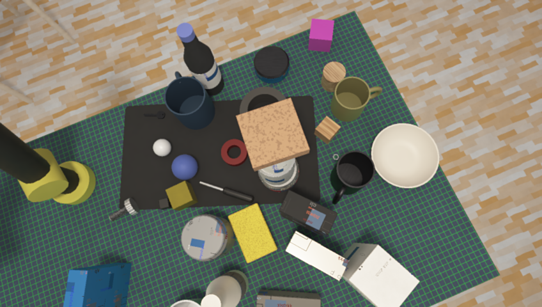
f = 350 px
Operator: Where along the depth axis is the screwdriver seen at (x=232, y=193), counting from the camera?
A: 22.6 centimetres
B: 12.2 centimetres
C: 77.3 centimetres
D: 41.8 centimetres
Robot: C
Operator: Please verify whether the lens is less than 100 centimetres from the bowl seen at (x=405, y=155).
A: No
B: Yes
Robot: B
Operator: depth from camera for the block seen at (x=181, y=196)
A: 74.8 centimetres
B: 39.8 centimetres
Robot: A
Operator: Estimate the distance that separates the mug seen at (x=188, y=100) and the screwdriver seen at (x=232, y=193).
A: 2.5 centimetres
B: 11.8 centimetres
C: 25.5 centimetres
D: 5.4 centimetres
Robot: C
